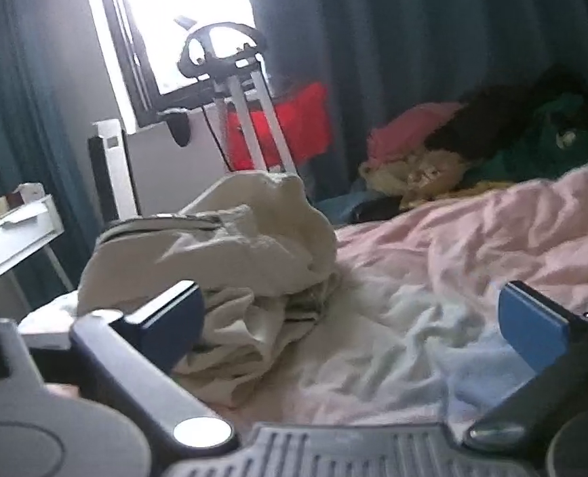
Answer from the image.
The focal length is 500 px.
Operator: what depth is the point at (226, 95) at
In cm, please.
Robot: 122.2
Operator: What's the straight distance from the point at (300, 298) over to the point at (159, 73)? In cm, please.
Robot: 155.4
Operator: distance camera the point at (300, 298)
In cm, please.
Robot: 55.8
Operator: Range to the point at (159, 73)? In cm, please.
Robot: 184.0
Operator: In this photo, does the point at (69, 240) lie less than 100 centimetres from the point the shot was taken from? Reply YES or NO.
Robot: NO.
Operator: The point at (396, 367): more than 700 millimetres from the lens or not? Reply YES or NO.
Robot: NO.
